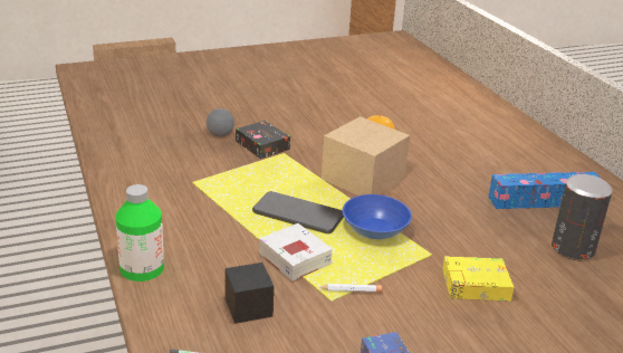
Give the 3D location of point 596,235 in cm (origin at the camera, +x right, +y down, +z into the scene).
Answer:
(43.5, 8.9, 120.4)

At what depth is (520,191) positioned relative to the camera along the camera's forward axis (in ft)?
4.37

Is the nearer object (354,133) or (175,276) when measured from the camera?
(175,276)

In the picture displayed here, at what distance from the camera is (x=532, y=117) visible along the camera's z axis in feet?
5.50

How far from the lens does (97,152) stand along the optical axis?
1445mm

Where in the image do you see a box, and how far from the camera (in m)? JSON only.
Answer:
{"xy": [262, 139], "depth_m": 1.464}

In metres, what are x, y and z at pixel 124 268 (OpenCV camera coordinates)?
(-0.274, 0.135, 1.113)

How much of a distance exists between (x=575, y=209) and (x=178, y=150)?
2.368ft

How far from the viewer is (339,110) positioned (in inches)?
65.48

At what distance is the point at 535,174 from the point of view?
1359mm

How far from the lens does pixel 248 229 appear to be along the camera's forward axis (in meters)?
1.24

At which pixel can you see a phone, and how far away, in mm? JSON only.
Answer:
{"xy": [298, 211], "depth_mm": 1284}

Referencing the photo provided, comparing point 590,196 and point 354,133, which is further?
point 354,133

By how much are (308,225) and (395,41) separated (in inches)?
37.04

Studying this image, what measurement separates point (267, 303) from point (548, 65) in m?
0.87

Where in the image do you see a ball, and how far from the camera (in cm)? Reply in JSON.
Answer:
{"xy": [220, 122], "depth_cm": 148.9}

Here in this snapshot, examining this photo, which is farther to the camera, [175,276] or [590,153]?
[590,153]

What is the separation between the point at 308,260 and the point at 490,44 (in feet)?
2.85

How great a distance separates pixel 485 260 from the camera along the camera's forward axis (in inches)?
45.94

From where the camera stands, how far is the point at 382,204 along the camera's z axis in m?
1.29
